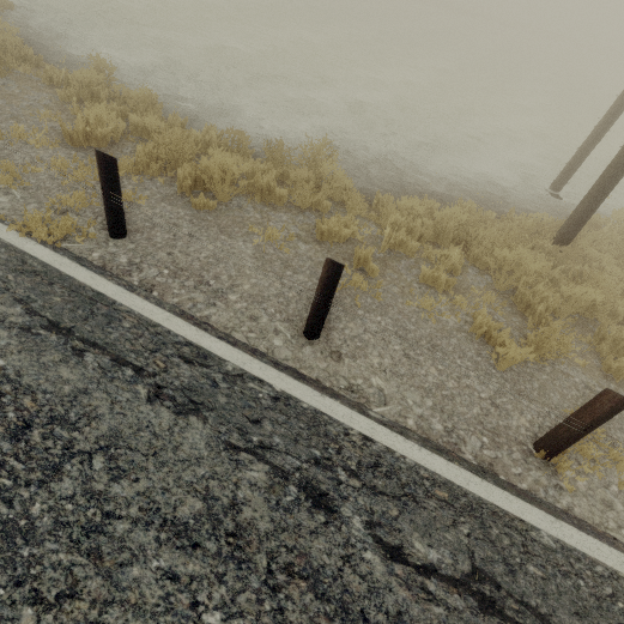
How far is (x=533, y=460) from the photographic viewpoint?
3609mm

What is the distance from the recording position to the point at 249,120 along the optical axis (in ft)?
27.7

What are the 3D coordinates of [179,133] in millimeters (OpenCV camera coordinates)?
(-1912, -2580, 5430)

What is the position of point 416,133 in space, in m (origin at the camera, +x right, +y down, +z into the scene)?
(2.95, -5.06, 10.51)

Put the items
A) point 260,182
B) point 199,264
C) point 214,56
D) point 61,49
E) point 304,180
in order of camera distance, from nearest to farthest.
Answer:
point 199,264, point 260,182, point 304,180, point 61,49, point 214,56

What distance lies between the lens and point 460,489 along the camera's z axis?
3.10 meters

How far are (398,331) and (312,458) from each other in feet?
6.43

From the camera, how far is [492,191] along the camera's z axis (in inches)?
338

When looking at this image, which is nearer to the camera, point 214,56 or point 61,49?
point 61,49

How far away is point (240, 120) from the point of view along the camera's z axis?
27.3ft

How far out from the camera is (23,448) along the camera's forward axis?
259 centimetres

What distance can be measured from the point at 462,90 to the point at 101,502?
64.7 feet

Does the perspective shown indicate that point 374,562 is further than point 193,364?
No

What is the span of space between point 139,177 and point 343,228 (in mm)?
3010

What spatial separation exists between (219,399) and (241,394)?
179mm

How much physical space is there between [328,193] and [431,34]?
31826 mm

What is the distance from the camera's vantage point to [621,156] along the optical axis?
560 cm

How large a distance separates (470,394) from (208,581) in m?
2.89

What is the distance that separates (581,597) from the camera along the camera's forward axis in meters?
2.73

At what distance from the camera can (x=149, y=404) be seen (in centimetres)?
299

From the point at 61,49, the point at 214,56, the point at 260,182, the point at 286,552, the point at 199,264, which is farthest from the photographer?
the point at 214,56

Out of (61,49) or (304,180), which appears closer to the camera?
(304,180)

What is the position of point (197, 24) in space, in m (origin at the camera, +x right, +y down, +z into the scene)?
(-4.36, -10.93, 14.07)
